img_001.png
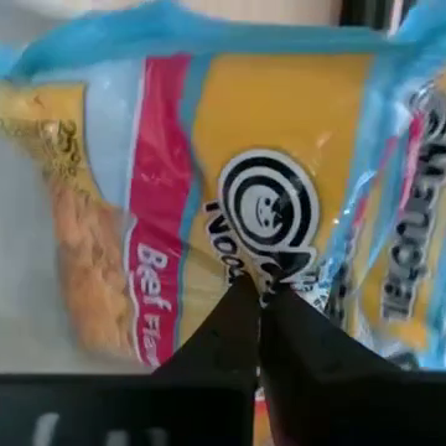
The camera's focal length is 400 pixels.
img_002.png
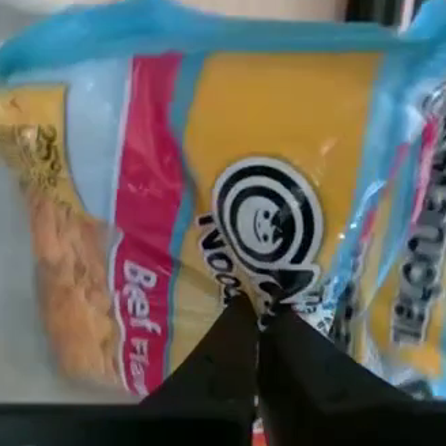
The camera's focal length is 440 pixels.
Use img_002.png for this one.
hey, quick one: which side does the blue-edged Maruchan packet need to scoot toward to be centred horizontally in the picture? left
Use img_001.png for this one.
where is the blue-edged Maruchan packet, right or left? right
